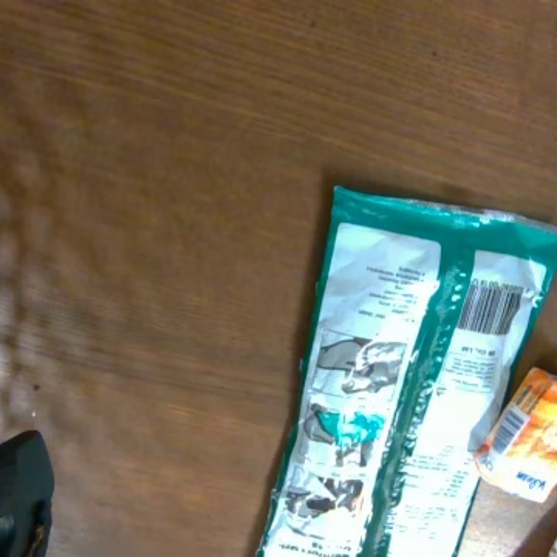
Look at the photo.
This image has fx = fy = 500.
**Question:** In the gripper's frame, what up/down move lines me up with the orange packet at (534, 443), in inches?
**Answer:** 5.8 in down.

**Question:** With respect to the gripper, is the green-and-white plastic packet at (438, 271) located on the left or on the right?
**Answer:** Right.

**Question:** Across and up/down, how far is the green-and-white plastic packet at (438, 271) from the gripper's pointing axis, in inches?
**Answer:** 2.9 in to the right, 1.8 in down.

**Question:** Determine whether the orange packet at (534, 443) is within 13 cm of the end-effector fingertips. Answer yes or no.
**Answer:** No.

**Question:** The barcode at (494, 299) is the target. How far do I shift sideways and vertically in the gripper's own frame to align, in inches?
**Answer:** 4.2 in to the right, 2.5 in down.

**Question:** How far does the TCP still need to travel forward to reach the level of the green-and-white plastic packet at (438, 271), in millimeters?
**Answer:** 185 mm.

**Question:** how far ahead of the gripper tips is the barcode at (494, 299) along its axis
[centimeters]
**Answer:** 18.5 cm.

